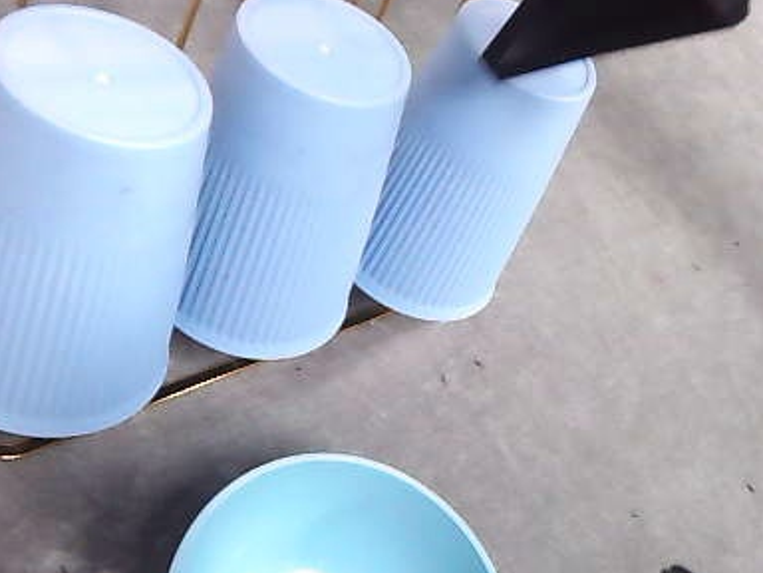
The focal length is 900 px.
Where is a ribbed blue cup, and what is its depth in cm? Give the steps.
Pixel: (40, 313)
Edge pixels: (10, 429), (128, 21)
Size in the image = √((128 − 10)² + (429 − 21)²) = 425 px
Real size ≈ 12.7 cm
Depth = focal length × real size / size in the image = 900 × 12.7 / 425 = 26.9 cm
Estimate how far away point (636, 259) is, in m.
0.55
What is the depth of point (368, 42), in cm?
28.8
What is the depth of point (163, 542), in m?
0.34
